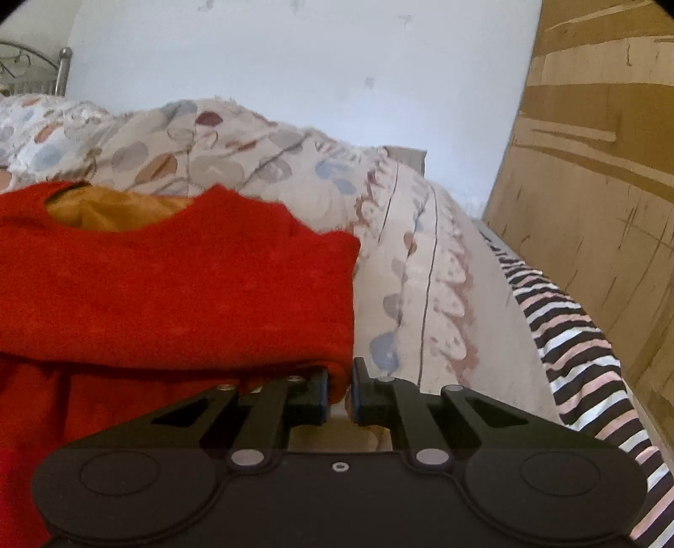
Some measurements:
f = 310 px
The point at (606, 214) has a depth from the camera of 50.8 cm.
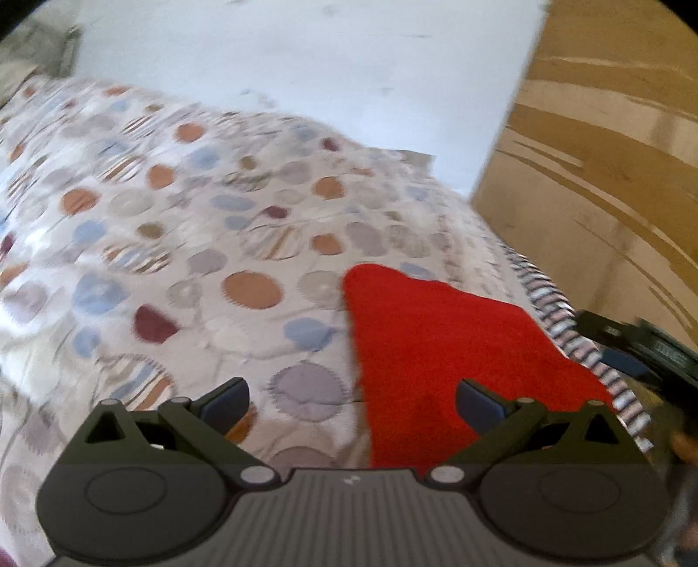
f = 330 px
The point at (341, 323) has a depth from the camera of 32.7 cm.
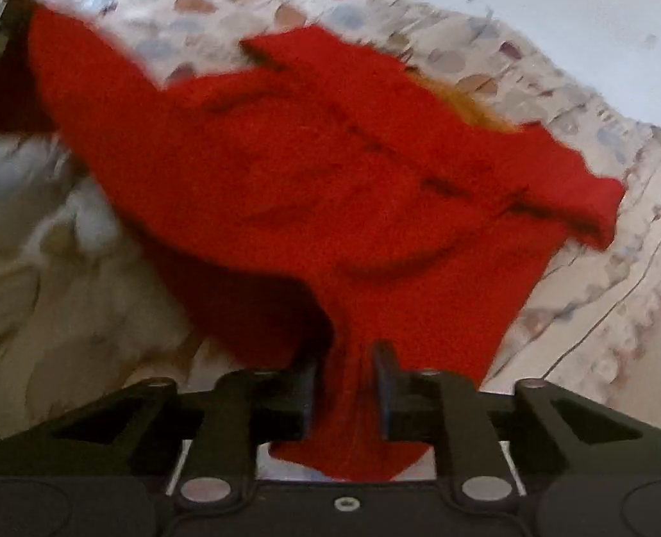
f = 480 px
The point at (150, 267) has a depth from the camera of 22.7 cm.
